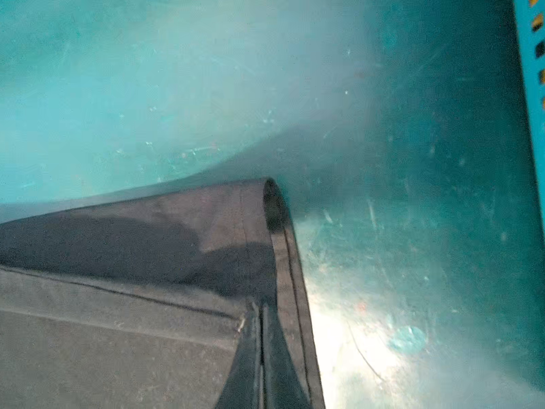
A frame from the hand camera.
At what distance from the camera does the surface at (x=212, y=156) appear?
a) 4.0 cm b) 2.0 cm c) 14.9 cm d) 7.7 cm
c
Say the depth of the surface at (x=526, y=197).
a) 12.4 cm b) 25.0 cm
a
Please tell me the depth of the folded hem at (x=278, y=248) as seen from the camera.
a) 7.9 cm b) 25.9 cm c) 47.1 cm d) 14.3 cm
d
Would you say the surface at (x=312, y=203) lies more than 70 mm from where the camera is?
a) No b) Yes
b
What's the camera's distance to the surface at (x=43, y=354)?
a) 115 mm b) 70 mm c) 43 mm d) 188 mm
d
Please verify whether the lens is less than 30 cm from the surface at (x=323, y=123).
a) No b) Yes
b
